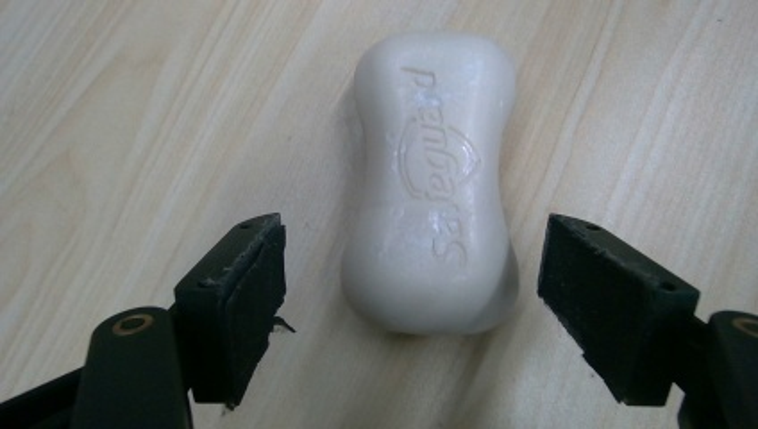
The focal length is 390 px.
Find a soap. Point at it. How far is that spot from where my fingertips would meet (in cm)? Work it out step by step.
Where the fingertips would meet: pixel (412, 240), depth ≈ 11.4 cm
Soap: pixel (431, 174), depth ≈ 10.7 cm
Ahead = object depth − fingertip depth = 10.7 − 11.4 = -0.7 cm
Right of the fingertips ≈ 0.5 cm
Down from the fingertips ≈ -1.9 cm
Distance = √(ahead² + right² + down²) = √((-0.7)² + 0.5² + (-1.9)²) = 2.1 cm
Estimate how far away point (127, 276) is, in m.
0.143
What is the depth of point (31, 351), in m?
0.142
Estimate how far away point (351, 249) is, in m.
0.111
